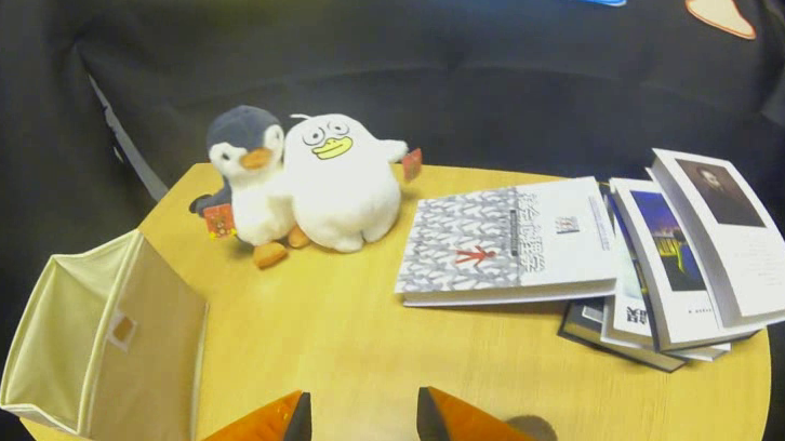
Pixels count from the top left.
With the gripper camera view in mind, would the white duck be wider than 80mm? Write 1 for yes and 0 for no.
=> 1
Is the cream fabric storage box near (108, 345) farther from the camera or closer to it than the grey penguin?
=> closer
In the wrist camera image, does the grey penguin need to be moved right or left to be at the grey-covered book?
=> right
The grey-covered book is fixed in place; which horizontal direction should the cream fabric storage box near (108, 345) be shifted to reach it?
=> right
Image-space vertical direction of the cream fabric storage box near (108, 345) relative to the grey penguin: up or down?
=> down
In camera depth, does carrying the cream fabric storage box near (108, 345) to the white duck take it farther from the lens or closer to the lens?
=> farther
What should the robot do to move the grey-covered book near (508, 242) to where the white duck near (341, 183) is? Give the distances along the camera's left/right, up/down and forward/back. Answer in millimetres. Use signs: + is right and up and forward.
=> (-186, +84, +53)
